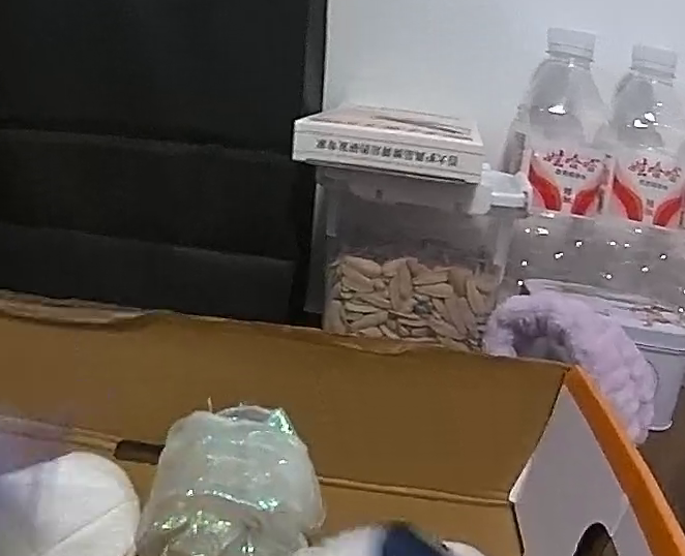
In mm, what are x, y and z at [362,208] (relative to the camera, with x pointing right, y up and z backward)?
(12, 39, -431)

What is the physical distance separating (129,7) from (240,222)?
148 millimetres

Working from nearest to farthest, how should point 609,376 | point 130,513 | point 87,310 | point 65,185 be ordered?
point 130,513, point 87,310, point 609,376, point 65,185

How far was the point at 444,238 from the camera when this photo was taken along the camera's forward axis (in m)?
0.431

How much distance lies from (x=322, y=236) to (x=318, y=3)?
14.0cm

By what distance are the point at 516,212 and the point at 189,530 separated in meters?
0.269

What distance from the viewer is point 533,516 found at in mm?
301

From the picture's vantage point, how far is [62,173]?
45.8cm

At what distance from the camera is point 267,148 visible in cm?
43.8

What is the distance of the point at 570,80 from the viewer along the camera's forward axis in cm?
50.1

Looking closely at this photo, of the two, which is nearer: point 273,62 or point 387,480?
point 387,480

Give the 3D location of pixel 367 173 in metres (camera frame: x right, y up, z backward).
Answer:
(0.014, 0.056, -0.411)

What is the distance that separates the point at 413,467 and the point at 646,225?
0.889 feet

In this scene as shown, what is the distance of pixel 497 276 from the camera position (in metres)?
0.438

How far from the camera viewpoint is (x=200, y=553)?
8.88 inches

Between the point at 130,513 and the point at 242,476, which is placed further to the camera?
the point at 130,513

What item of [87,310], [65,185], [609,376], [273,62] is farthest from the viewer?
[65,185]

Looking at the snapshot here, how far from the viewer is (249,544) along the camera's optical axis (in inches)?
8.94

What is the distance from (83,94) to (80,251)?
0.100m

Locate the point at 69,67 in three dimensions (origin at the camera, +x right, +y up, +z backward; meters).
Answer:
(-0.164, 0.135, -0.447)

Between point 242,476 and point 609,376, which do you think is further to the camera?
point 609,376

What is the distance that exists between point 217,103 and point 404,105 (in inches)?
6.31

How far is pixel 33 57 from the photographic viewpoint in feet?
1.470
